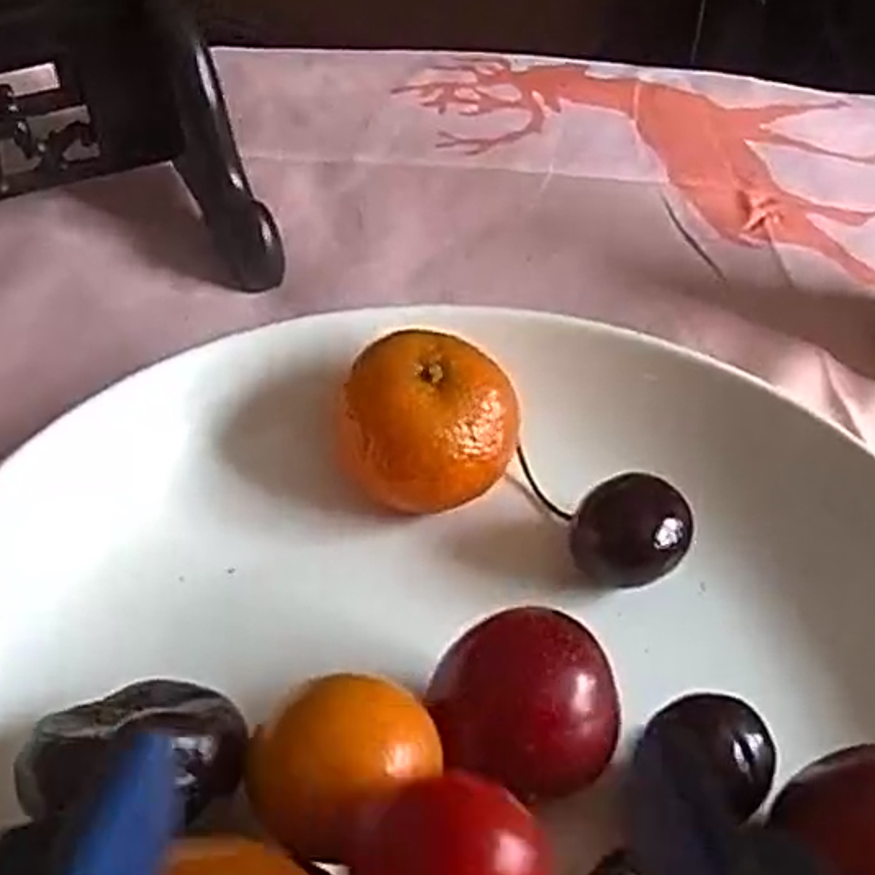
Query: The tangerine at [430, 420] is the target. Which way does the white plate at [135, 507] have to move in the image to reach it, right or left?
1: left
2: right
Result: 2
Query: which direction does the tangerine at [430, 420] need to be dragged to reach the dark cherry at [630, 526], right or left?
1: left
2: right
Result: 2
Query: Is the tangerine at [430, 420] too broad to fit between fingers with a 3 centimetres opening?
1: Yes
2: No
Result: 1
